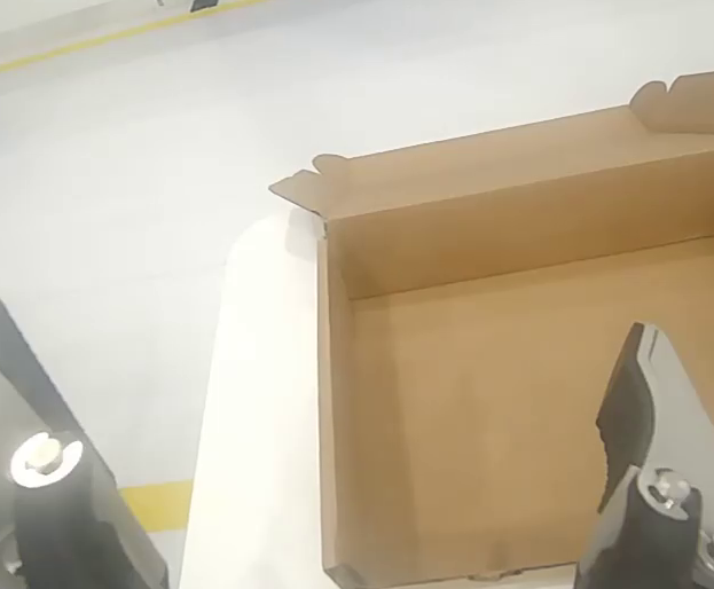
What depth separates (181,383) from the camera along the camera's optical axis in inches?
52.52

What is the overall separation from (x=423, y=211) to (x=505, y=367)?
0.387ft

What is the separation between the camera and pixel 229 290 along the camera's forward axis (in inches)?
17.62

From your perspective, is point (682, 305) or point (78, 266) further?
point (78, 266)

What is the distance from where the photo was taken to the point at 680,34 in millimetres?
1820

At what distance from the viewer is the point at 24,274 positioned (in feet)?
5.67

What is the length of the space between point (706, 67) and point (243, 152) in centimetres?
151.9

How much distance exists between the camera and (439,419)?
1.114 feet

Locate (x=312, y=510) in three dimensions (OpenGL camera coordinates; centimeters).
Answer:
(-2.6, -12.7, -31.9)

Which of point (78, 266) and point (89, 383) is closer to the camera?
point (89, 383)

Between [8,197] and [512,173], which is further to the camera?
[8,197]

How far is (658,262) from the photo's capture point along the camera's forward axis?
380mm

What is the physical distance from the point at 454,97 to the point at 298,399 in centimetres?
168.3

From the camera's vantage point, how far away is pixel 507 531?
0.29 meters

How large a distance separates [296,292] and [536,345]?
7.35 inches

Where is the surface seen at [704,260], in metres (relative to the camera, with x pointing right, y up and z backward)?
(0.241, 0.023, -0.372)

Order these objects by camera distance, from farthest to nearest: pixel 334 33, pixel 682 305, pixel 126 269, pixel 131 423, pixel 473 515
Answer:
1. pixel 334 33
2. pixel 126 269
3. pixel 131 423
4. pixel 682 305
5. pixel 473 515

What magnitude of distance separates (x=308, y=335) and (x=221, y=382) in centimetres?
7.1

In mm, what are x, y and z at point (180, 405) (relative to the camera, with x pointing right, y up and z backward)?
(-419, -263, -1297)

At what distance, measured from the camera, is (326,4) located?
8.270 feet

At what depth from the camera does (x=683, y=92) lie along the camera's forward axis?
1.510 ft

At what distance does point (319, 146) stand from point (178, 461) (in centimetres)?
109.8

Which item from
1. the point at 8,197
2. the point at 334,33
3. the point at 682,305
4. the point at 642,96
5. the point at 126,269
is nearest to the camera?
the point at 682,305
